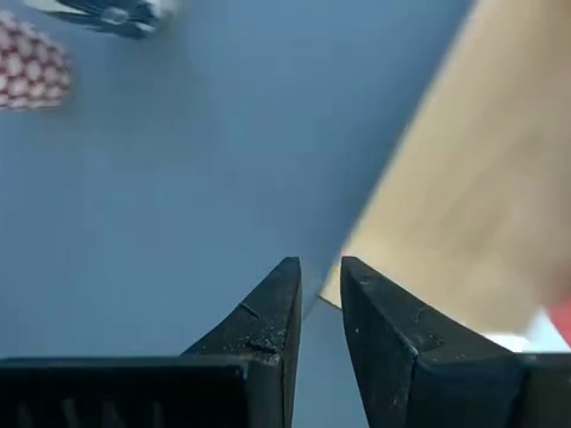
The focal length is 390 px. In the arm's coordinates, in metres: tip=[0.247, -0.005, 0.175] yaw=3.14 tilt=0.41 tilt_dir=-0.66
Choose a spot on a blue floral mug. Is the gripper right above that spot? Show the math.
Blue floral mug: at (129, 18)
Spot straight below the gripper: (381, 219)
Gap right in the picture ≈ -0.204 m
Gap up in the picture ≈ 0.151 m
Picture right, in the arm's axes = (cos(yaw), sin(yaw)) = (cos(3.14), sin(3.14)) = (-1.000, 0.002)
Picture up, in the arm's axes = (-sin(yaw), cos(yaw)) = (-0.002, -1.000)
Move = gap right · picture right + gap up · picture up = -0.204 · (-1.000, 0.002) + 0.151 · (-0.002, -1.000) = (0.204, -0.151) m
New position = tip + move = (0.247, -0.005) + (0.204, -0.151) = (0.451, -0.156) m
Distance to move = √(0.204² + (-0.151)²) = 0.254 m
Lined up (within 0.02 m)? 0.254 ≥ 0.02, so no
